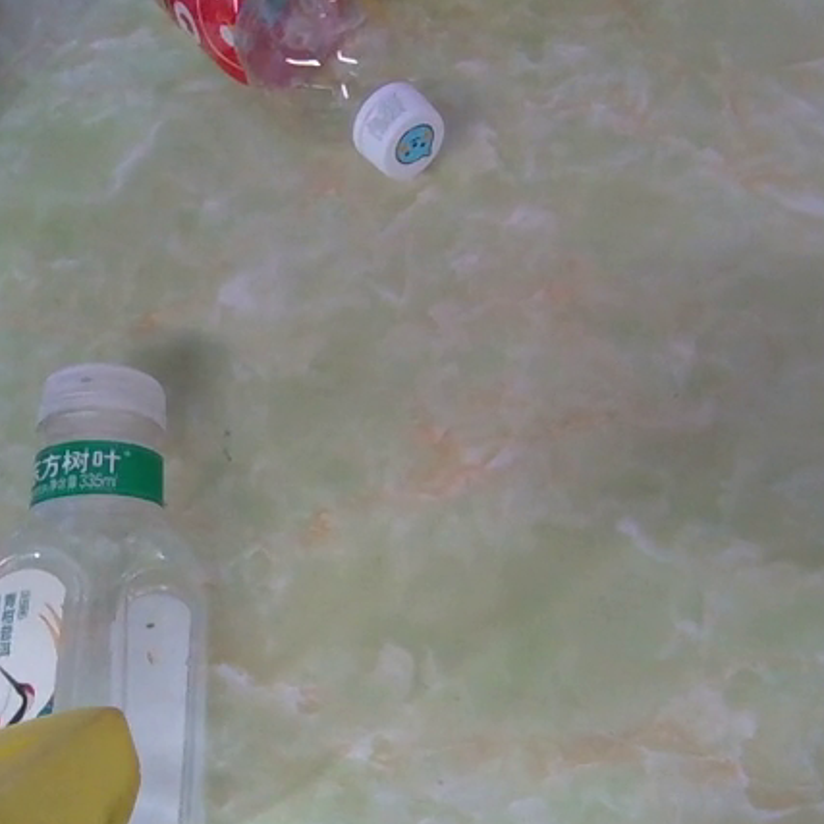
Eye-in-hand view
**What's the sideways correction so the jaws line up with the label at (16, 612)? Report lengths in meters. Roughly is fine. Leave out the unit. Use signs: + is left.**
0.14

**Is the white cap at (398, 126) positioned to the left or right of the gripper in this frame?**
left

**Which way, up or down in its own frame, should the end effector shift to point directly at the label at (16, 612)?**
down

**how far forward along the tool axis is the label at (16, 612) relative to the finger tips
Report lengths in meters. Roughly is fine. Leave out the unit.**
0.10

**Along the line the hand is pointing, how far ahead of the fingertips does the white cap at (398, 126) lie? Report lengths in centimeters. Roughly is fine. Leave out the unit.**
22

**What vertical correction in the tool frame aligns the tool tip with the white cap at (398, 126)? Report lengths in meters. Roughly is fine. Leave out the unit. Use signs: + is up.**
0.06

